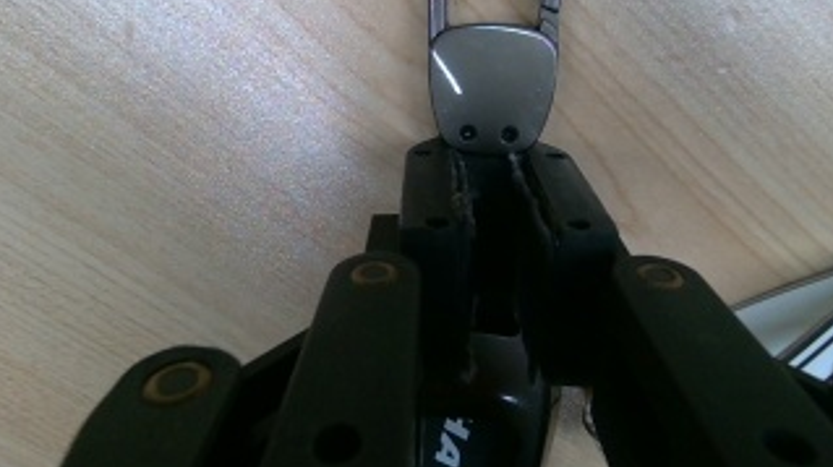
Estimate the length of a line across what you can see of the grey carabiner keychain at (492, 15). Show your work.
Actual span ≈ 2.2 cm
Edge pixels: (429, 15), (557, 15)
Span in pixels = 557 - 429 = 128 px
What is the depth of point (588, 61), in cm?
10.1
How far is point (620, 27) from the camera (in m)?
0.099
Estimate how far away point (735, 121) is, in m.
0.106
